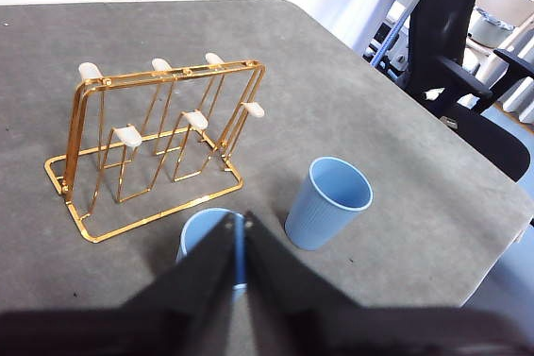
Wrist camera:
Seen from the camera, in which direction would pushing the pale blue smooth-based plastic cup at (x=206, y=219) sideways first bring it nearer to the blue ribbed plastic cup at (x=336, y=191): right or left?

Right.

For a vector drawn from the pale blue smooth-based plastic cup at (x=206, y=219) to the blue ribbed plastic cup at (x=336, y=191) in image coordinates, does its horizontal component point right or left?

Right.

